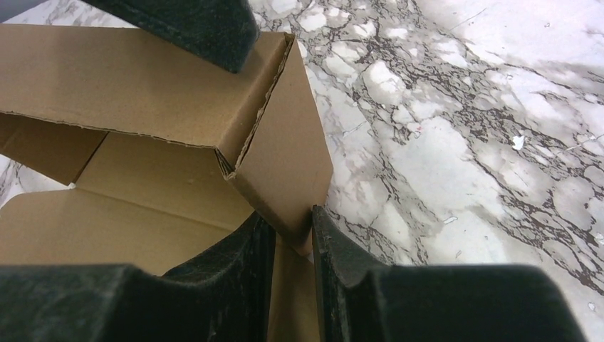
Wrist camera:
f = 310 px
range to the point at (350,76) ... 8 inches
distance from camera to the point at (256,301) ... 4 inches
sensor-to-point at (566,275) distance ... 5 inches
